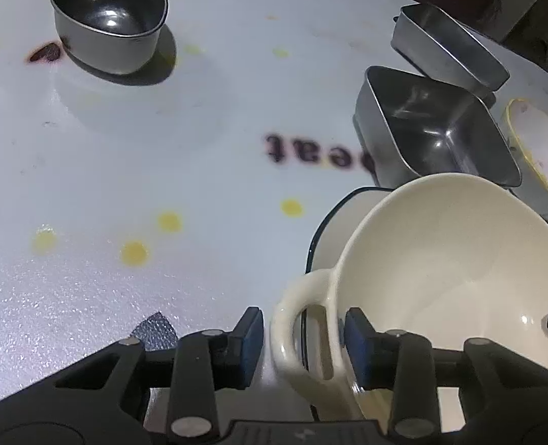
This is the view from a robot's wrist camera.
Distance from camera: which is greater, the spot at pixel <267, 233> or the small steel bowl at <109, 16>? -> small steel bowl at <109, 16>
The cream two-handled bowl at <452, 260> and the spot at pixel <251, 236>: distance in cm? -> 11.9
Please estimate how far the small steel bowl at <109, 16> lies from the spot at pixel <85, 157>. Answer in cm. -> 14.0
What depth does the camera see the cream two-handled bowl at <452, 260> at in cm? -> 20.5
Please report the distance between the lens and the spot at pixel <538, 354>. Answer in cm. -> 18.3
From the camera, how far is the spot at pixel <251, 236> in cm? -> 22.0
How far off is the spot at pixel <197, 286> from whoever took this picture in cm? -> 19.7
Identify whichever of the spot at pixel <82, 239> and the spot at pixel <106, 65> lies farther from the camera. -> spot at pixel <106, 65>
